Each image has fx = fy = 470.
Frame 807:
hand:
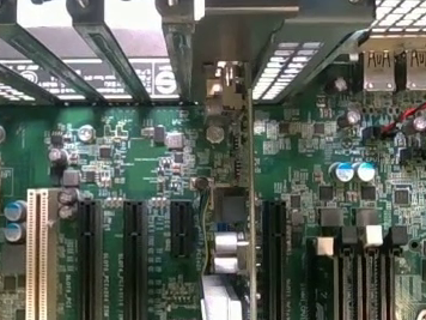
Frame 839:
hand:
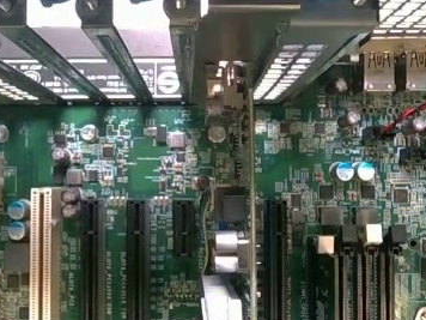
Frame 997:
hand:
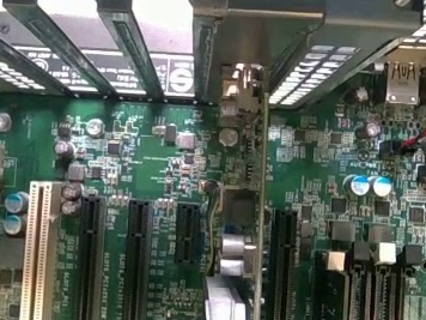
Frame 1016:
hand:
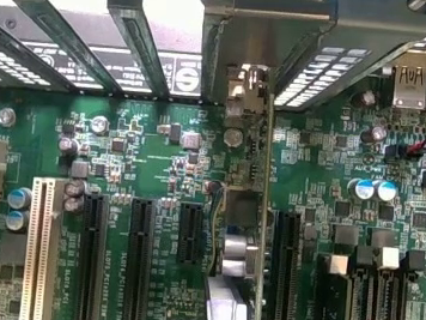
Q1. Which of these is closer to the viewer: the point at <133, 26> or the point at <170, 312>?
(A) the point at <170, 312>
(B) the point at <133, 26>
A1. (B) the point at <133, 26>

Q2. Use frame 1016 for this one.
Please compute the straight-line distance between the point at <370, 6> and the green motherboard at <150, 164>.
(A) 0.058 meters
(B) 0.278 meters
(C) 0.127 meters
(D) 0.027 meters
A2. (C) 0.127 meters

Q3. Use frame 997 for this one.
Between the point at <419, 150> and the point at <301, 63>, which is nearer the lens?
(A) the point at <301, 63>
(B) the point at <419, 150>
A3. (A) the point at <301, 63>

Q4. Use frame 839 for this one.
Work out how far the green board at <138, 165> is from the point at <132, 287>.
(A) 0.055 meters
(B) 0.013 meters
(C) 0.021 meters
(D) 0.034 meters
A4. (A) 0.055 meters

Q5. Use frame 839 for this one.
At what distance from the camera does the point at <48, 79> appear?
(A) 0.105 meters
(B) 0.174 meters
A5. (B) 0.174 meters

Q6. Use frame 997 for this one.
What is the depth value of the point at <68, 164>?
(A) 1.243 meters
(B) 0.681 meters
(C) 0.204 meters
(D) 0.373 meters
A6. (C) 0.204 meters

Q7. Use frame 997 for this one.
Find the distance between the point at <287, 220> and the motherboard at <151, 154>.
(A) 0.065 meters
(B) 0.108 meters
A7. (A) 0.065 meters

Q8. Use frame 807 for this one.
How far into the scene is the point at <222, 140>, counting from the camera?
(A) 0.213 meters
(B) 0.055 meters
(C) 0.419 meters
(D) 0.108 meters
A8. (A) 0.213 meters

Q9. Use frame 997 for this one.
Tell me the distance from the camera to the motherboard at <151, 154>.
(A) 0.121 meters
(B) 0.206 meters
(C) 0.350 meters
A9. (B) 0.206 meters

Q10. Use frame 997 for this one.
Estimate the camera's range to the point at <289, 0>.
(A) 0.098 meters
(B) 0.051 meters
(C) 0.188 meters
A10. (A) 0.098 meters

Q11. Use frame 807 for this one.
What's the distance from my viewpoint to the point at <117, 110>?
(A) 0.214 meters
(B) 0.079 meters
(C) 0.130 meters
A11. (A) 0.214 meters

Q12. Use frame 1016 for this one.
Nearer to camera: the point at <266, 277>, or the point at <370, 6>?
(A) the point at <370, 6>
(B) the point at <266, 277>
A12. (A) the point at <370, 6>

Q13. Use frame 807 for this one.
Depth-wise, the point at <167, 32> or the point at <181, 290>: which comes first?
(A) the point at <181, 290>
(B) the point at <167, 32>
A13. (B) the point at <167, 32>

